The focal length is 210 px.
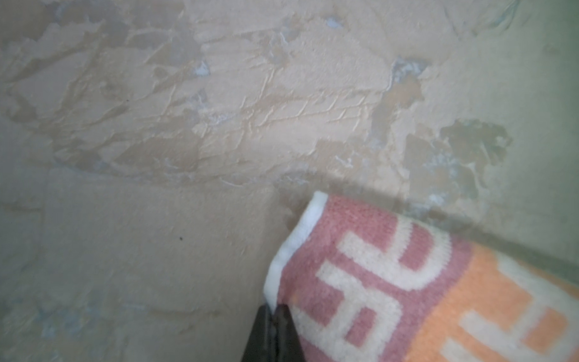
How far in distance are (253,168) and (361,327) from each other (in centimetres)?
8.7

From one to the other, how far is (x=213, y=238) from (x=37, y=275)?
0.08m

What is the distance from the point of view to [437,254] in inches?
4.32

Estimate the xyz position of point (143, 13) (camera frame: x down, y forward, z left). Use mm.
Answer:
(-86, 107, 80)

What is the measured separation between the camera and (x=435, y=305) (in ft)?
0.35

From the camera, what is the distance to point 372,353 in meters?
0.10

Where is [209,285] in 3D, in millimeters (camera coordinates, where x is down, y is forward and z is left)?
(46, 99, 38)

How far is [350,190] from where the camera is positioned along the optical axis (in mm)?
110

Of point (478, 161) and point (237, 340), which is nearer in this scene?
point (237, 340)

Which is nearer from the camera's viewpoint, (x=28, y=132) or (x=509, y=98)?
(x=28, y=132)

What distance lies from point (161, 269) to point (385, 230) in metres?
0.11

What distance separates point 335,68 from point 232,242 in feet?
0.33

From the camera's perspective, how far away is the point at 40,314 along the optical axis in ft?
0.30

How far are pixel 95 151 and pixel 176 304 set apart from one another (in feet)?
0.26

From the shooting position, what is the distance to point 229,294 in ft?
0.33

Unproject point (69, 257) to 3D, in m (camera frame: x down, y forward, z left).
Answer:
(0.034, 0.093, 0.103)

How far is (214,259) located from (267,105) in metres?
0.08

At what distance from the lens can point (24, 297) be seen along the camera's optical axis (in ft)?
0.29

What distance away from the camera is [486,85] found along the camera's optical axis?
0.407ft

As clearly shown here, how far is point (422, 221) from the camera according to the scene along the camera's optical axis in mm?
113
